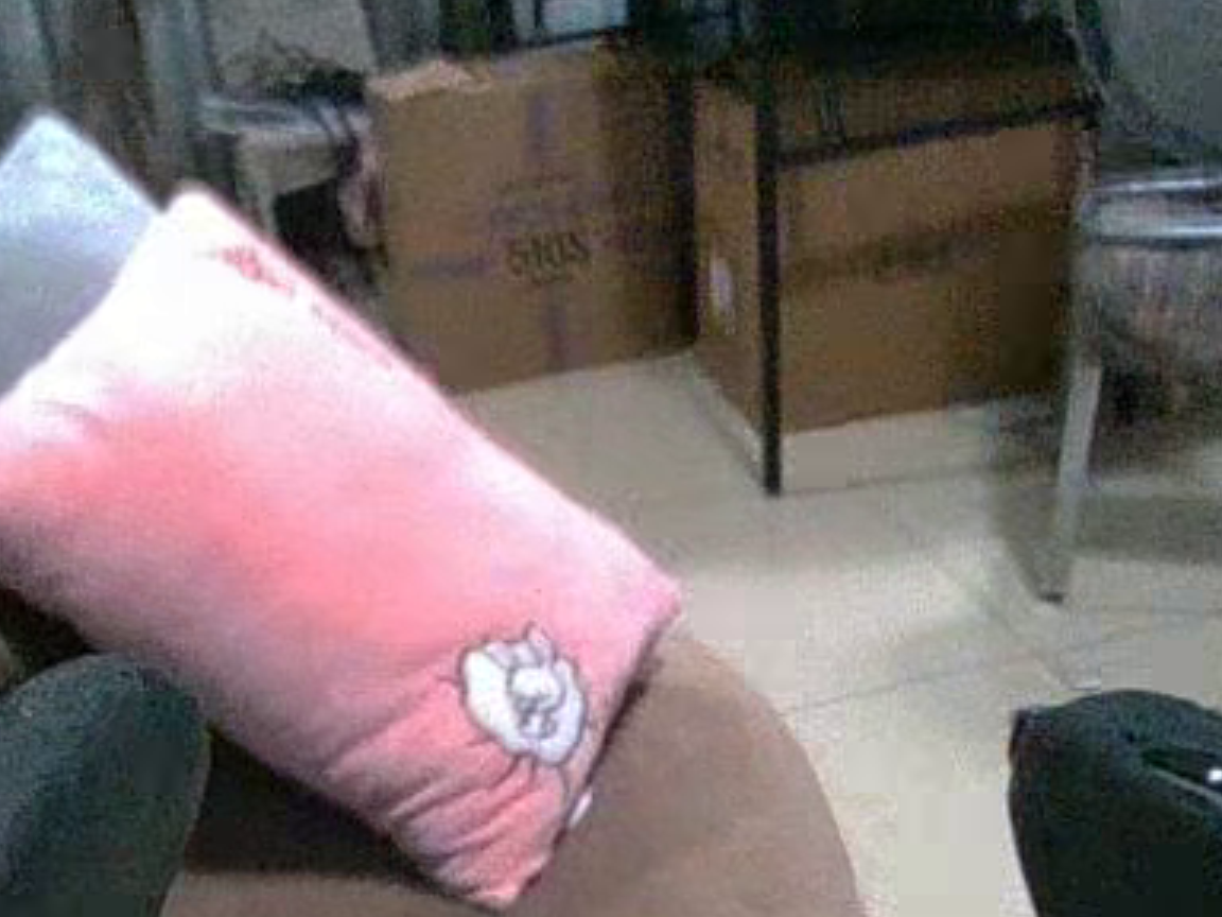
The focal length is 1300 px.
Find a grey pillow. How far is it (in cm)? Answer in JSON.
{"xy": [33, 243], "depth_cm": 77.5}
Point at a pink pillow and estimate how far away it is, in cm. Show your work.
Pixel: (224, 482)
Edge pixels: (55, 355), (595, 760)
Size in pixels = sqrt((595 - 55)^2 + (760 - 355)^2) = 675 px
True size: about 35.9 cm
Distance = focal length * true size / size in pixels = 1300 * 35.9 / 675 = 69.1 cm
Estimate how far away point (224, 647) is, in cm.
66.2
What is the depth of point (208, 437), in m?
0.661
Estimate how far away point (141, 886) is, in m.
0.090
